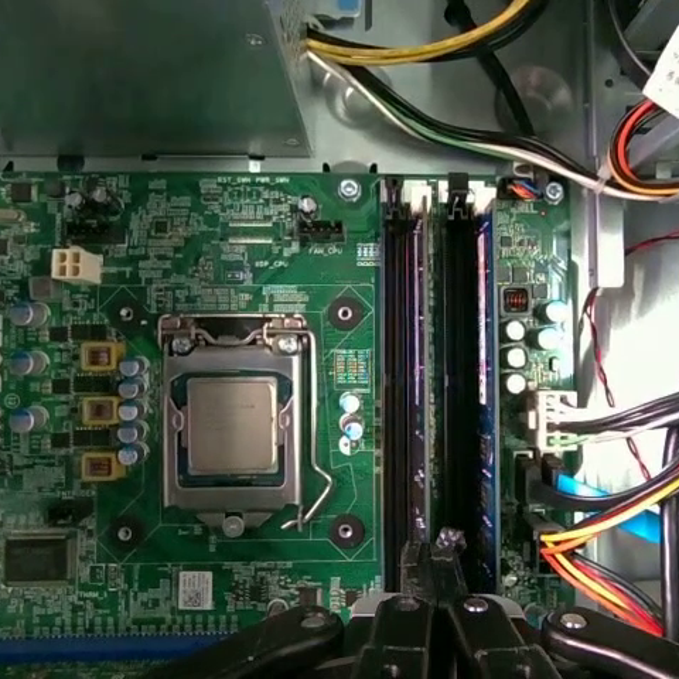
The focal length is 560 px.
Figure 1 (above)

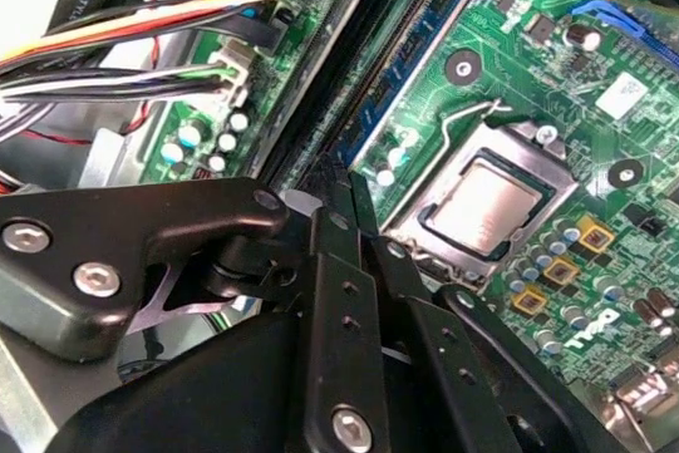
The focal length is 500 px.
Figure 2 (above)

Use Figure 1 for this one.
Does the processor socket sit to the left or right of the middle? Left
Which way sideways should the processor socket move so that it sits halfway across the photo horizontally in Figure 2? Left
